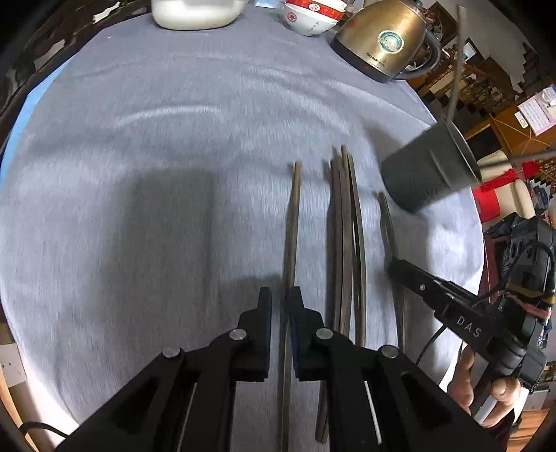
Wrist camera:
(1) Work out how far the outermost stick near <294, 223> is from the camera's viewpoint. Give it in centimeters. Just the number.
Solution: 15.7
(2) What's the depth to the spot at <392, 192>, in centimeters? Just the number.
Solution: 20.8
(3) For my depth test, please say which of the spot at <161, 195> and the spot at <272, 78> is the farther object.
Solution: spot at <272, 78>
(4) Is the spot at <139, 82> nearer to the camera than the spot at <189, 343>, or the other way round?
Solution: spot at <189, 343>
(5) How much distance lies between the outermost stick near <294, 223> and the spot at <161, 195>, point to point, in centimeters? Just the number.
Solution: 9.7
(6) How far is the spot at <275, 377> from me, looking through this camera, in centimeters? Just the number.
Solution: 12.5
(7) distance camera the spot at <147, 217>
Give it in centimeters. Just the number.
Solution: 12.1
